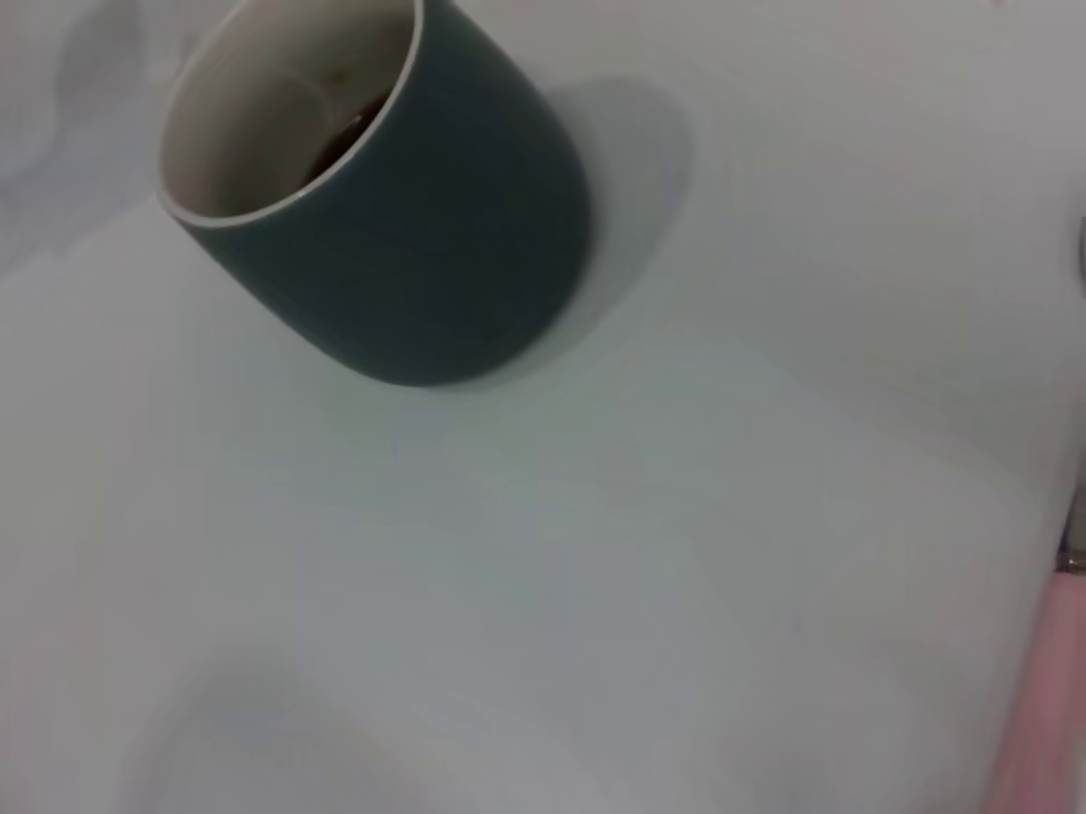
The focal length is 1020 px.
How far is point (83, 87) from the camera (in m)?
0.46
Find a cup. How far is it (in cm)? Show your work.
Position in the image: (428, 255)
Edges: (263, 302), (501, 51)
Span in pixels = sqrt((501 - 263)^2 + (302 - 51)^2) = 346 px
Actual span: about 8.9 cm
Distance = focal length * actual span / span in pixels = 1020 * 8.9 / 346 = 26.2 cm
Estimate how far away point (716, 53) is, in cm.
29.7
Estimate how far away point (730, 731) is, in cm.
22.1
